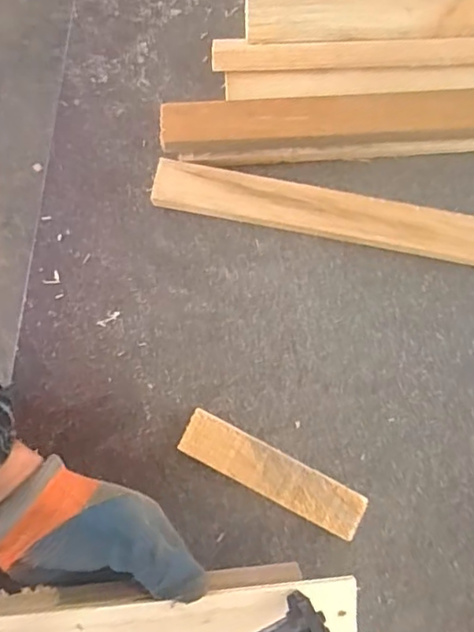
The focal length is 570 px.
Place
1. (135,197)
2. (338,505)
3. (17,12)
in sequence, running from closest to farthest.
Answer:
(338,505) < (135,197) < (17,12)

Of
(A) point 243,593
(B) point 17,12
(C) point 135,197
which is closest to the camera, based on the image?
(A) point 243,593

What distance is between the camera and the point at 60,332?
19.89 inches

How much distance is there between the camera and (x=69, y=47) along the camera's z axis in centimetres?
55.9

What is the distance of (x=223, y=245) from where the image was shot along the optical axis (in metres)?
0.508

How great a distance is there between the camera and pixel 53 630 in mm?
351

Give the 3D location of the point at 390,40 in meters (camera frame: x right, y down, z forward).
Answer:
(0.140, -0.251, 0.510)

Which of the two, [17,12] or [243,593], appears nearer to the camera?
[243,593]

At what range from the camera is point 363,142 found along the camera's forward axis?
50.0cm

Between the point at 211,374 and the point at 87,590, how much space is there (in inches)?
7.52

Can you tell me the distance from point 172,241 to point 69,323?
0.384 feet

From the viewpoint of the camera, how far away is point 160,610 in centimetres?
35.9

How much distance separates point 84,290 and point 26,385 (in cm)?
9.7

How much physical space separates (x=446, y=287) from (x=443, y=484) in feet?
0.551

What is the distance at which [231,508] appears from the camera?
472 mm

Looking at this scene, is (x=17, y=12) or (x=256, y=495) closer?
(x=256, y=495)

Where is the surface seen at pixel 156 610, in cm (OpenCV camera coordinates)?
(-5.0, 18.4, 35.9)

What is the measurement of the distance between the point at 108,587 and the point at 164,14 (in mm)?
511

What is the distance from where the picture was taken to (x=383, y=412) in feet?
1.587

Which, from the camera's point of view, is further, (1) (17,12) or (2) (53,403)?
(1) (17,12)

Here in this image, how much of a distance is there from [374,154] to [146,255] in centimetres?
22.8

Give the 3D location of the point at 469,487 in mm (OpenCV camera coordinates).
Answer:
(193, 142, 474)

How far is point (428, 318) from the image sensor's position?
497 millimetres
